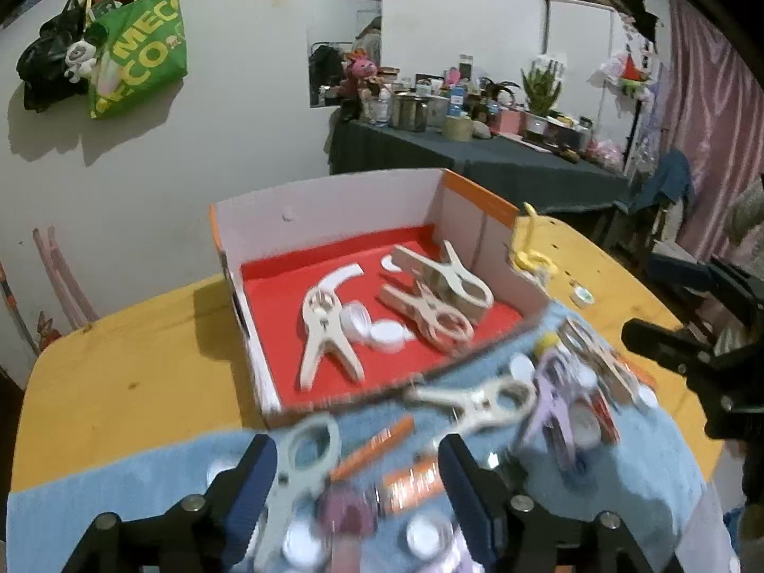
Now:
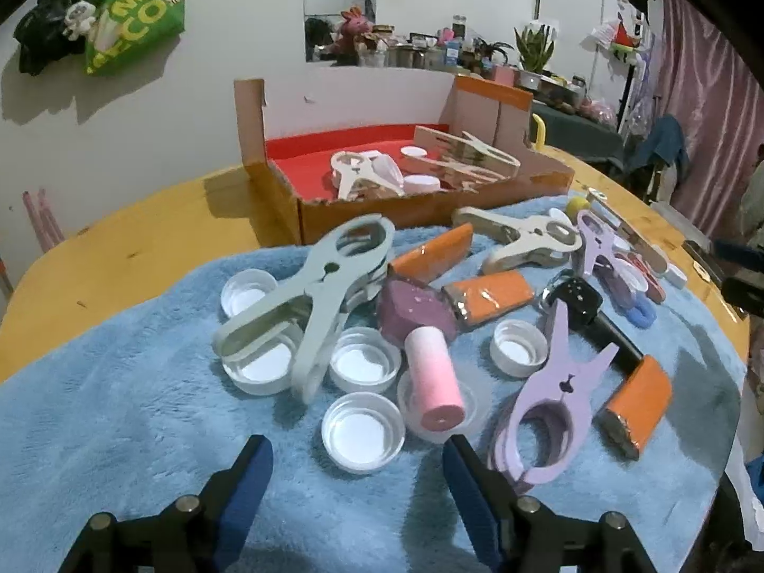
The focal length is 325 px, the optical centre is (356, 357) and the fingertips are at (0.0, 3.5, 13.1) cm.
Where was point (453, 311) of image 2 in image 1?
[376, 509]
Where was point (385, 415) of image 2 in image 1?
out of view
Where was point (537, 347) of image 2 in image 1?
[445, 535]
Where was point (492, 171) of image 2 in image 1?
[460, 313]
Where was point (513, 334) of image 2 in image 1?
[428, 521]
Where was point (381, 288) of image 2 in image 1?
[323, 490]
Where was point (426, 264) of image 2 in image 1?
[365, 461]
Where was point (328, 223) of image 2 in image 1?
[285, 422]
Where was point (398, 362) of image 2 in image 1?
[327, 552]
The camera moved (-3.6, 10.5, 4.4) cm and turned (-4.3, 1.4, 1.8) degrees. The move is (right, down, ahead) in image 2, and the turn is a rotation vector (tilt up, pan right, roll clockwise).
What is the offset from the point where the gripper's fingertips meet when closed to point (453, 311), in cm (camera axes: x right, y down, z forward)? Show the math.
Match in image 1: (376, 509)
Lens distortion: too large to triangulate
Estimated depth ≈ 15.5 cm
Right of the camera ≈ 4.8 cm
Down from the camera ≈ -2.3 cm
Offset = (right, down, depth) - fingertips = (4.8, -2.3, 15.5) - (0.0, 3.5, 13.1) = (4.8, -5.8, 2.4) cm
Between the fingers? no
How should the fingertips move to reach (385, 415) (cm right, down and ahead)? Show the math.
Match in image 1: out of view, so can't triangulate
Estimated depth ≈ 12.7 cm
Right of the camera = (x - centre x) * depth / focal length = (385 - 356) * 12.7 / 325 = 1.1 cm
Down from the camera = (y - centre y) * depth / focal length = (415 - 357) * 12.7 / 325 = 2.3 cm
Offset = (right, down, depth) - fingertips = (1.1, 2.3, 12.7) - (0.0, 3.5, 13.1) = (1.1, -1.2, -0.4) cm
Between the fingers? maybe
